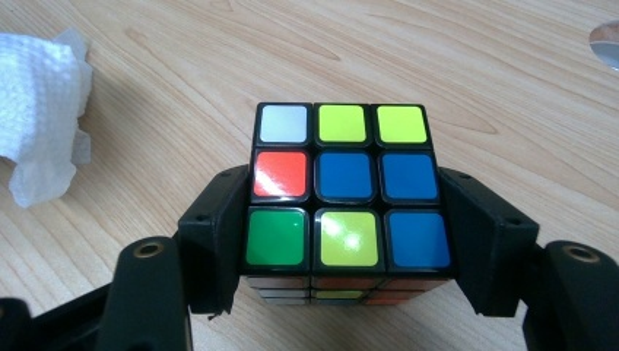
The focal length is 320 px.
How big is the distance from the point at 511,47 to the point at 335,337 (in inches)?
7.62

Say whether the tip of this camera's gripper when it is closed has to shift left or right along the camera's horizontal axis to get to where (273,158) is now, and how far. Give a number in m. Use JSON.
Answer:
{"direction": "left", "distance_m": 0.018}

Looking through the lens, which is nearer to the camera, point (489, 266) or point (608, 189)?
point (489, 266)

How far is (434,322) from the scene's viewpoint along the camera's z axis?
0.124 m

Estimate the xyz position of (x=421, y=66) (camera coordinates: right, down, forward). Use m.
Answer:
(0.067, -0.065, 0.189)

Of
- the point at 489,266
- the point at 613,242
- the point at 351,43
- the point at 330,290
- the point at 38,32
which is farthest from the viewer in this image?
the point at 38,32

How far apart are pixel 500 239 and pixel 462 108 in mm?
130

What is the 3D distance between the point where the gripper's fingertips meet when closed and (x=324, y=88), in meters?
0.093

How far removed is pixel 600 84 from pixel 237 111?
8.00 inches

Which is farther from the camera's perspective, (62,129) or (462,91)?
(462,91)

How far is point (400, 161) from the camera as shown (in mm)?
83

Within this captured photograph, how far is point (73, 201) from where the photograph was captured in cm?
16.0

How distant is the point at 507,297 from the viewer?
6.6 cm

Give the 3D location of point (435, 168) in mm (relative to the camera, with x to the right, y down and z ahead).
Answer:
(33, -2, 83)

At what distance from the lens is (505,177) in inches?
5.97

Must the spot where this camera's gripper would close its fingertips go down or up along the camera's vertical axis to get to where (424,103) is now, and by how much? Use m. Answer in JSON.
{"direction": "up", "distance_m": 0.046}

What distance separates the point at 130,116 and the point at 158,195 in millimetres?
59

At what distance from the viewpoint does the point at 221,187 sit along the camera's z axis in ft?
0.245

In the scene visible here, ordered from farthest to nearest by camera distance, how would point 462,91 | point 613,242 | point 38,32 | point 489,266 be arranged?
1. point 38,32
2. point 462,91
3. point 613,242
4. point 489,266

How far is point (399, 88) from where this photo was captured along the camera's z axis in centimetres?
18.2

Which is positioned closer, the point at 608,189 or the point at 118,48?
the point at 608,189

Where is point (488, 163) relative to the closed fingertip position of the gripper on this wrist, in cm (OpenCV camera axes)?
(8.0, -1.2, 4.3)

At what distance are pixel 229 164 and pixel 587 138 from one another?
0.182 m

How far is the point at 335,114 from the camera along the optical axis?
3.55 inches

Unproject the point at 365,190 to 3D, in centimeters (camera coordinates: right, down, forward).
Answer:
(1.4, 0.4, 8.0)

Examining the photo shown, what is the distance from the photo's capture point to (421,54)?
0.194 m

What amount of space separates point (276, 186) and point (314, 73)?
0.422 feet
